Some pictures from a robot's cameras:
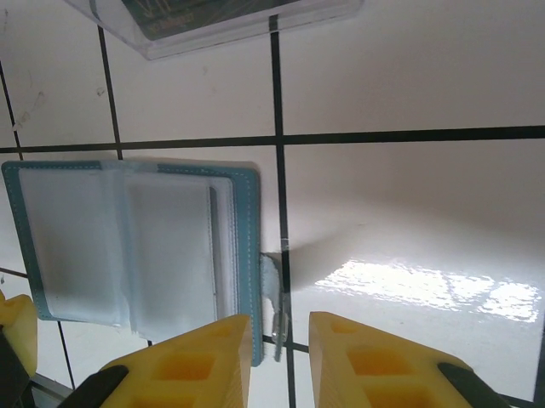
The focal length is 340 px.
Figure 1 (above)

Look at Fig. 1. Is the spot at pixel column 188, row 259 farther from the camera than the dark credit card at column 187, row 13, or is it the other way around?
The spot at pixel column 188, row 259.
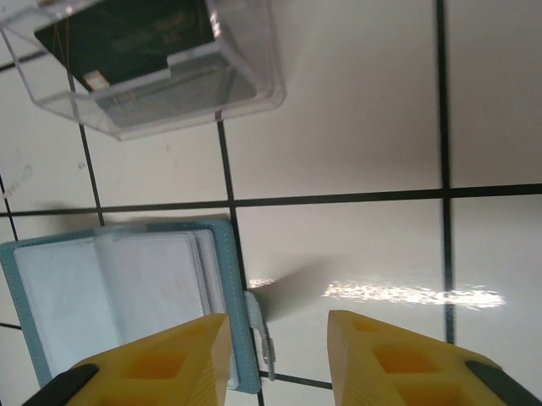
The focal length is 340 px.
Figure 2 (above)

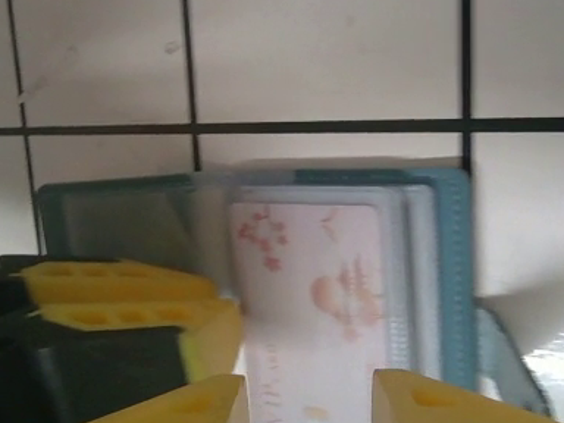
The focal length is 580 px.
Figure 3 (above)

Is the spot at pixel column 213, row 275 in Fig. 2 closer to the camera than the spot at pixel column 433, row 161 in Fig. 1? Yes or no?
No.
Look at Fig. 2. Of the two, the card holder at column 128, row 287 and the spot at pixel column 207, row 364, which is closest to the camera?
The spot at pixel column 207, row 364.
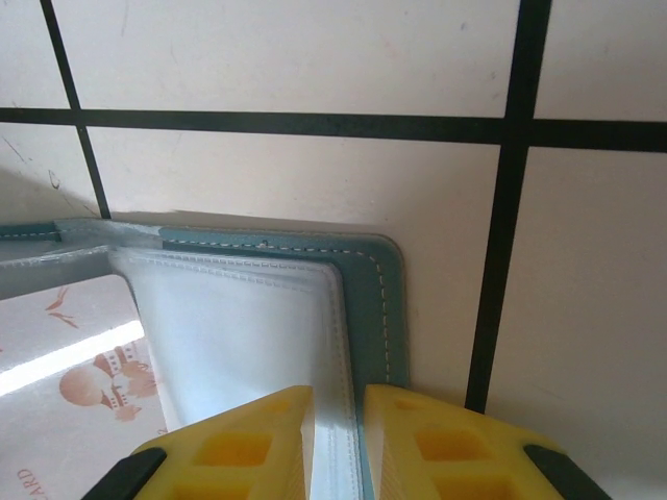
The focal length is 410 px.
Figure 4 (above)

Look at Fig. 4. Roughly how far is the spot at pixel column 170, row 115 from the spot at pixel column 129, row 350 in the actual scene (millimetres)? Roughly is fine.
64 mm.
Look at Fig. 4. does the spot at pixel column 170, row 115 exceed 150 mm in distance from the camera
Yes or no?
No.
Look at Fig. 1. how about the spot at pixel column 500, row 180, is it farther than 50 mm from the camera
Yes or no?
Yes.
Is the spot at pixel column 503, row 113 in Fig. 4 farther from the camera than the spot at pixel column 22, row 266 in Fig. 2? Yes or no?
No.
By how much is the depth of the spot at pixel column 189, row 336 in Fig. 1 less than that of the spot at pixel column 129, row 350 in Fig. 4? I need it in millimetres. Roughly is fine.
35 mm.
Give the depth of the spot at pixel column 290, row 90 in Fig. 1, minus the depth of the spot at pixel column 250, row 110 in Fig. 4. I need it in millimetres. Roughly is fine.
57 mm.
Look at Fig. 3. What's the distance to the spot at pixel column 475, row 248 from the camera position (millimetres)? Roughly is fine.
170 mm.
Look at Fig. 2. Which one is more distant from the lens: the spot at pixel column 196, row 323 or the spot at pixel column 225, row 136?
The spot at pixel column 225, row 136.
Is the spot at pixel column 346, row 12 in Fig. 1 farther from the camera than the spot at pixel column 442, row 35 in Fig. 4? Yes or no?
Yes.
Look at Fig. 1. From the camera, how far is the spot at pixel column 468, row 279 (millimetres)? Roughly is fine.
123 mm.
